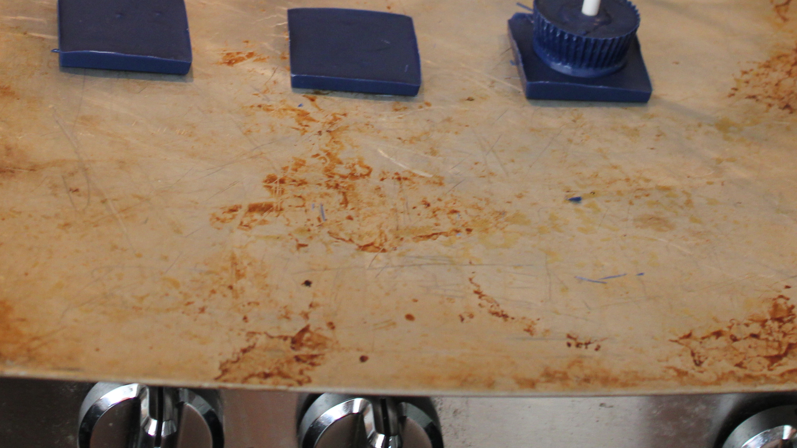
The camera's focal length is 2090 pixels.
Let me know the depth of the blue graduation cap candy @ [594, 10]. Tell me briefly.

That's 61.1 cm.

How much distance separates the camera from the blue fondant square @ [573, 85]? Tell me briefly.

Its depth is about 60.8 cm.

Would you say the ridged blue candy cup @ [583, 30] lies more than 40 cm from where the camera is?

Yes.

Compute the depth of point [226, 155] in camera coordinates. Tell me briefly.

That's 57.8 cm.

How far is point [721, 28] from where the picture was taken? Tell me briefly.

Roughly 64.5 cm.

Estimate the real-world distance between the ridged blue candy cup @ [583, 30] and the blue graduation cap candy @ [594, 10]. Tell me briefly.

Roughly 1.1 cm.

